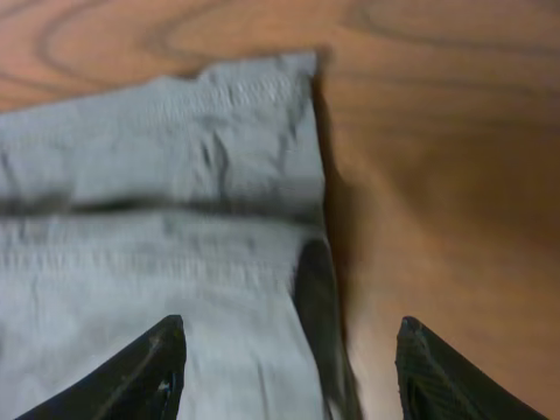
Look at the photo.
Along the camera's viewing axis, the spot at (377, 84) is twenty centimetres out.
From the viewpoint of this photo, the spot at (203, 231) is twenty centimetres away.
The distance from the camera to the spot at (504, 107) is seventeen centimetres.
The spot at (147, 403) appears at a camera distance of seven centimetres.
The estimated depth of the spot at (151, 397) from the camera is eight centimetres.
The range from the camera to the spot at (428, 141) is eighteen centimetres.
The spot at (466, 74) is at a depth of eighteen centimetres.
